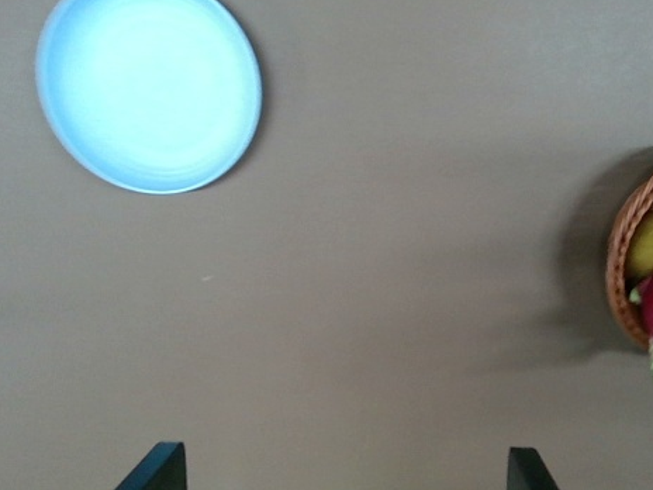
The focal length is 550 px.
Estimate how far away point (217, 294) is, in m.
0.594
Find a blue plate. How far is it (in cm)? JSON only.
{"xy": [149, 76], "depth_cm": 51.8}
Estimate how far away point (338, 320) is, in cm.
61.5
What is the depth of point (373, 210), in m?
0.583
